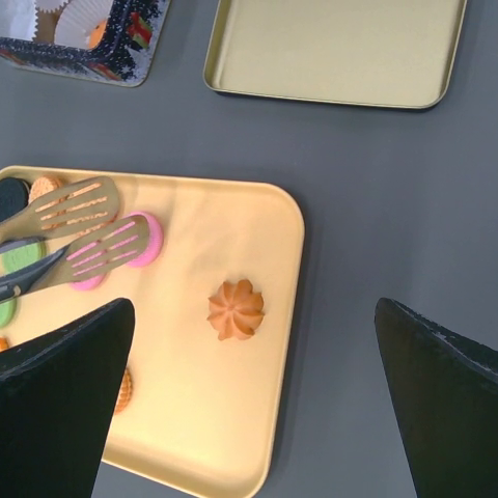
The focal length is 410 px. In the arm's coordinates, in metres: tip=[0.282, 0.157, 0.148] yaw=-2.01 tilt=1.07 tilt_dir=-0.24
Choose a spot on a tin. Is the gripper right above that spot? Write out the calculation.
Tin: pixel (87, 64)
Where the gripper would land: (321, 313)
Offset right in the image ≈ -0.177 m
Offset up in the image ≈ 0.194 m
Image right, in the arm's axes = (cos(yaw), sin(yaw)) = (cos(-2.01), sin(-2.01)) = (-0.425, -0.905)
Image up, in the arm's axes = (-sin(yaw), cos(yaw)) = (0.905, -0.425)
Move = offset right × image right + offset up × image up = -0.177 × (-0.425, -0.905) + 0.194 × (0.905, -0.425) = (0.251, 0.078) m
Target = tip + move = (0.282, 0.157) + (0.251, 0.078) = (0.533, 0.235) m
Distance to move = √(0.251² + 0.078²) = 0.263 m
Lined up (within 0.02 m)? 0.263 ≥ 0.02, so no
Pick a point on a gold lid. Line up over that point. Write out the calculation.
Gold lid: pixel (336, 47)
Where the gripper would land: (321, 313)
Offset right in the image ≈ 0.016 m
Offset up in the image ≈ 0.190 m
Image right, in the arm's axes = (cos(yaw), sin(yaw)) = (cos(-2.01), sin(-2.01)) = (-0.425, -0.905)
Image up, in the arm's axes = (-sin(yaw), cos(yaw)) = (0.905, -0.425)
Move = offset right × image right + offset up × image up = 0.016 × (-0.425, -0.905) + 0.190 × (0.905, -0.425) = (0.165, -0.095) m
Target = tip + move = (0.282, 0.157) + (0.165, -0.095) = (0.447, 0.062) m
Distance to move = √(0.165² + (-0.095)²) = 0.190 m
Lined up before the move (within 0.02 m)? 0.190 ≥ 0.02, so no
